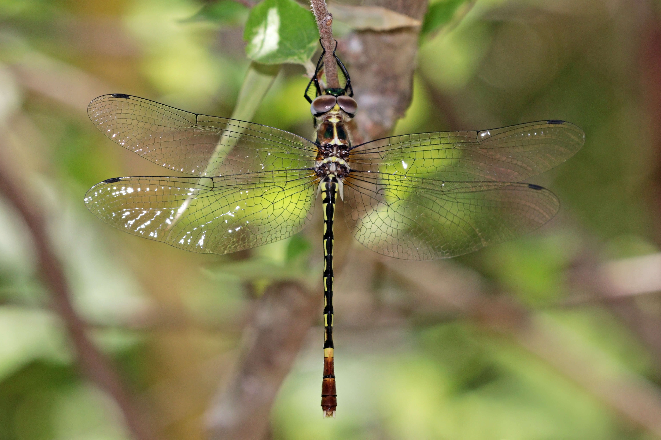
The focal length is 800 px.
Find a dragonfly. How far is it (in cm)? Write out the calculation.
Position in the image: (330, 170)
Opposite edges: (88, 190), (556, 198)
Span in pixels = √((556 − 88)² + (198 − 190)²) = 468 px
Physical span ≈ 6.7 cm
Distance = focal length × physical span ÷ span in pixels = 800 × 6.7 ÷ 468 = 11.5 cm
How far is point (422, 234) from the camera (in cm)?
11.7
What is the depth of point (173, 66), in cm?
14.5
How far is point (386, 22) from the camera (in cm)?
9.3
